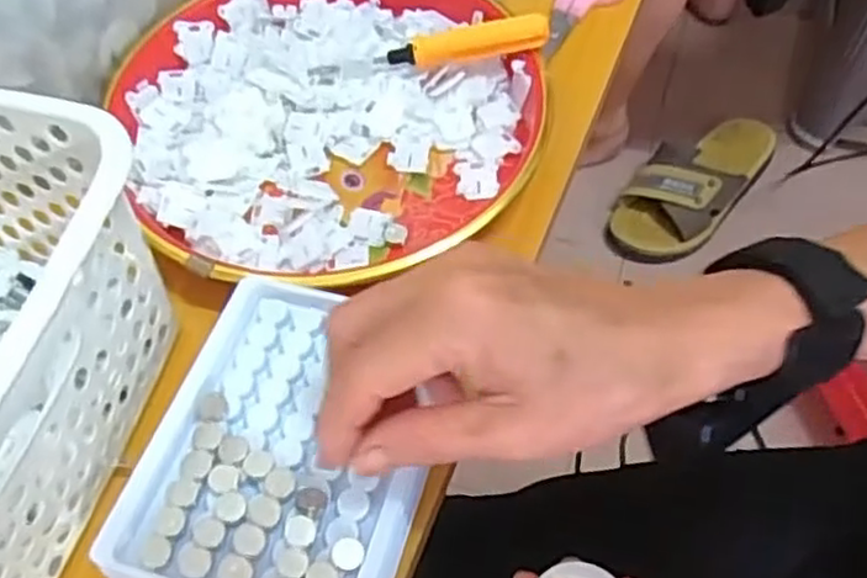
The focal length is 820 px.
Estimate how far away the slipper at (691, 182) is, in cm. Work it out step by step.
Edge pixels: (742, 118), (628, 260)
True size across the line of sight ≈ 22.7 cm
Size in the image = √((742 − 628)² + (260 − 118)²) = 182 px
Distance = focal length × true size ÷ size in the image = 820 × 22.7 ÷ 182 = 102.3 cm
